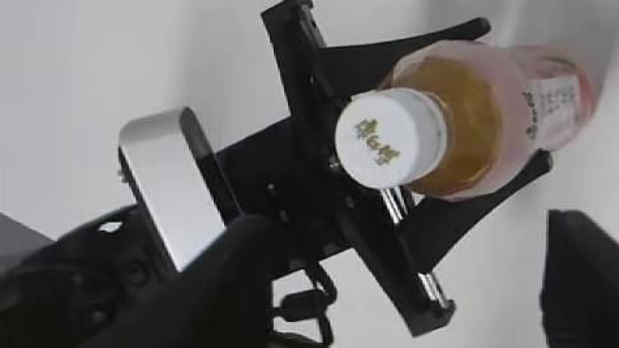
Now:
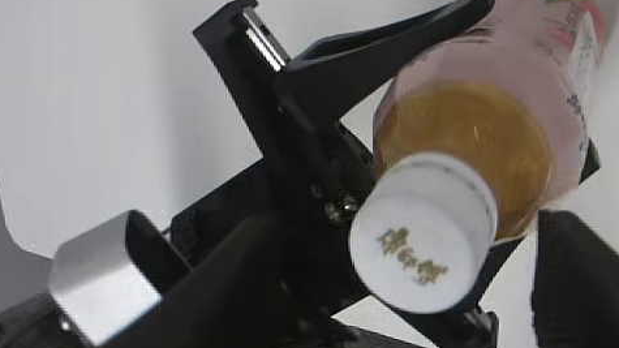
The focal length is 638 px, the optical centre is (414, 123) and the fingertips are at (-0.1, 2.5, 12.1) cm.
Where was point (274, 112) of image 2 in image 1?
[306, 83]
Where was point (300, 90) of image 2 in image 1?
[330, 66]
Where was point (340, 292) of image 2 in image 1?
[328, 236]
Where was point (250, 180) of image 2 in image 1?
[277, 133]
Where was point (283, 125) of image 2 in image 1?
[310, 95]
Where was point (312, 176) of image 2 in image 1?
[323, 137]
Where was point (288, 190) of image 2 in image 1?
[304, 144]
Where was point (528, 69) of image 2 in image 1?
[501, 68]
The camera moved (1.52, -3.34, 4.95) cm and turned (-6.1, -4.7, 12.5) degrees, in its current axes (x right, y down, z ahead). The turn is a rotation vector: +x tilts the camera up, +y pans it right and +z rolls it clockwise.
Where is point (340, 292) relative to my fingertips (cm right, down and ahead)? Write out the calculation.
Match in image 1: (328, 236)
Lens distortion: small
Corrected for the turn = (328, 236) rotated by (6.1, 4.7, -12.5) degrees = (400, 177)
Shift in y = 177 − 292 = -115 px
Pixels from centre = 177 − 123 = 54 px
Depth = (focal length × move down − pixels from centre × move ahead) / shift = (638 × (-3.34) − 54 × 4.95) / (-115) = (-2130.92 − 267.3) / (-115) = -2398.22 / (-115) = 20.9 cm
Right of the camera = (x − centre x) × depth / focal length = (340 − 414) × 20.9 / 638 = -2.4 cm
Down from the camera = (y − centre y) × depth / focal length = (292 − 123) × 20.9 / 638 = 5.5 cm
Offset = (right, down, depth) − fingertips = (-2.4, 5.5, 20.9) − (-0.1, 2.5, 12.1) = (-2.3, 3.0, 8.8) cm
Between the fingers? no
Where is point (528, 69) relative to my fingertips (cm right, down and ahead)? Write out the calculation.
Match in image 1: (501, 68)
Lens distortion: small
Corrected for the turn = (501, 68) rotated by (6.1, 4.7, -12.5) degrees = (535, -26)
Shift in y = -26 − 69 = -95 px
Pixels from centre = -26 − 123 = -149 px
Depth = (focal length × move down − pixels from centre × move ahead) / shift = (638 × (-3.34) − (-149) × 4.95) / (-95) = (-2130.92 − (-737.55)) / (-95) = -1393.37 / (-95) = 14.7 cm
Right of the camera = (x − centre x) × depth / focal length = (528 − 414) × 14.7 / 638 = 2.6 cm
Down from the camera = (y − centre y) × depth / focal length = (69 − 123) × 14.7 / 638 = -1.2 cm
Offset = (right, down, depth) − fingertips = (2.6, -1.2, 14.7) − (-0.1, 2.5, 12.1) = (2.7, -3.7, 2.6) cm
Between the fingers? no
